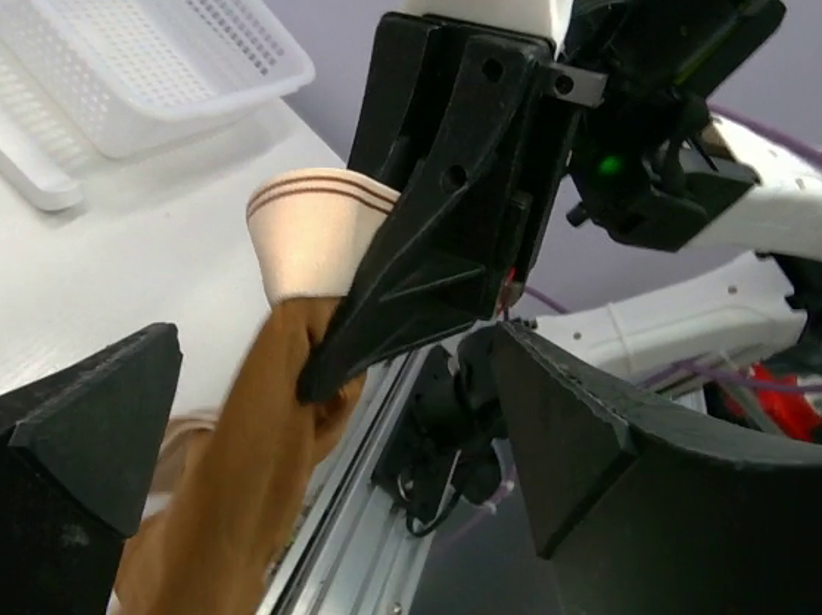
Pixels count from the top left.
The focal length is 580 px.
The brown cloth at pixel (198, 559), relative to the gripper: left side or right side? Left
